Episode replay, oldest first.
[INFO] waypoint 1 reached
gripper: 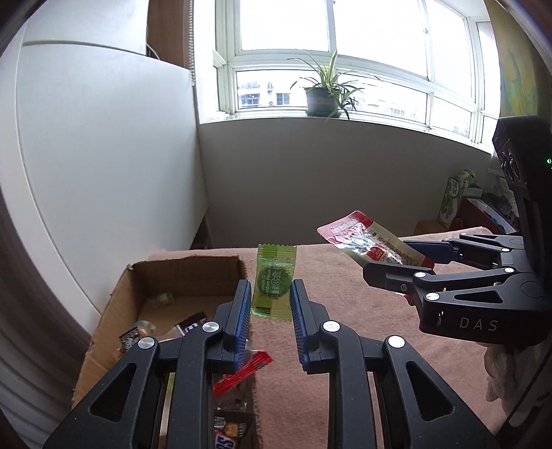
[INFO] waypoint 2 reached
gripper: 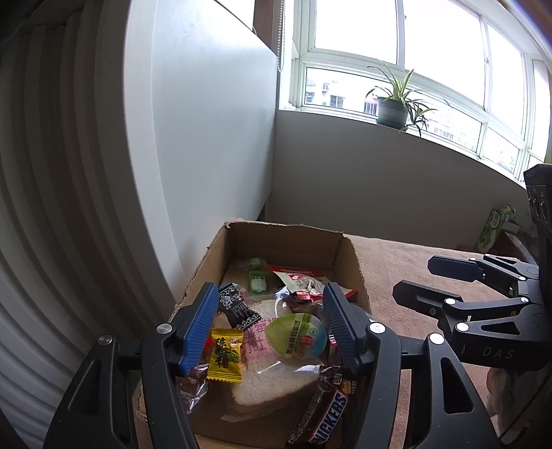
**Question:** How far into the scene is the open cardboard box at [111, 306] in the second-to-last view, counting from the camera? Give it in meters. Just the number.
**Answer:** 0.184

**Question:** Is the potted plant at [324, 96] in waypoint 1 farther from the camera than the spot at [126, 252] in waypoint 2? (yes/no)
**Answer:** Yes

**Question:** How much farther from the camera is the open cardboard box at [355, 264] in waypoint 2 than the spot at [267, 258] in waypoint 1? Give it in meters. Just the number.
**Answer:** 0.104

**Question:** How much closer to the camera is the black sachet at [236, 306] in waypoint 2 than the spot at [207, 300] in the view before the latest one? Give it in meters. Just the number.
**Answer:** 0.083

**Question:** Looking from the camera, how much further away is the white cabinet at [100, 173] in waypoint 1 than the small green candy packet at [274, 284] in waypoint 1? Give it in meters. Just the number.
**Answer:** 0.101

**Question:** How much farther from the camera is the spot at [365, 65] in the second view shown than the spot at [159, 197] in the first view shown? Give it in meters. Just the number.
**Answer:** 0.647

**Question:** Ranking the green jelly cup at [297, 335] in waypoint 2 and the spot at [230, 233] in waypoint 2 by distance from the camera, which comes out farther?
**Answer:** spot at [230, 233] in waypoint 2

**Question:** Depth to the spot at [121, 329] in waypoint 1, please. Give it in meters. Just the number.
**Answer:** 0.190

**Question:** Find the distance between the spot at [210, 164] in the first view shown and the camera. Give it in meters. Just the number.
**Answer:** 0.729

